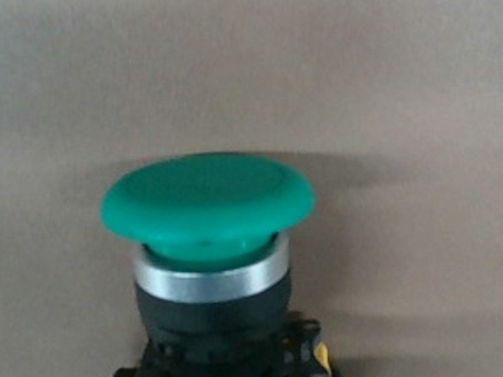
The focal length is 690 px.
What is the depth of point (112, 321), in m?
0.154
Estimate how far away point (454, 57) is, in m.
0.136
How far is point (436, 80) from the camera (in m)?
0.137
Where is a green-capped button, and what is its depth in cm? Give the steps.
Pixel: (206, 211)
Edges: (101, 212), (309, 212)
Span in the image = 309 - 101 = 208 px
Real span ~ 3.5 cm
Depth = focal length * real span / span in the image = 690 * 3.5 / 208 = 11.6 cm
